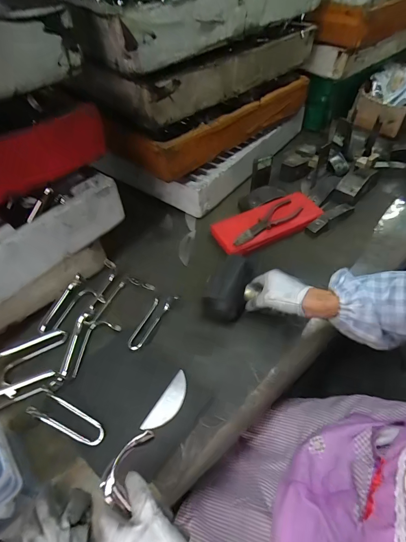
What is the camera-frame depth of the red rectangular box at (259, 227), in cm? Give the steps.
Edges: (217, 244), (317, 205)
Actual size across the view: about 24.5 cm
Apparent size = sqrt((317 - 217)^2 + (244 - 205)^2) = 107 px
Focal length: about 310 px
Depth = focal length * actual size / apparent size = 310 * 24.5 / 107 = 71.0 cm
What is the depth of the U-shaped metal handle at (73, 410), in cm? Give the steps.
Edges: (30, 406), (99, 445)
Actual size across the view: about 11.1 cm
Apparent size = sqrt((99 - 30)^2 + (445 - 406)^2) = 79 px
Depth = focal length * actual size / apparent size = 310 * 11.1 / 79 = 43.6 cm
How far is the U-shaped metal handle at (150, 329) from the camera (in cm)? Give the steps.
Edges: (165, 302), (132, 351)
Actual size across the view: about 10.7 cm
Apparent size = sqrt((165 - 132)^2 + (351 - 302)^2) = 59 px
Depth = focal length * actual size / apparent size = 310 * 10.7 / 59 = 56.2 cm
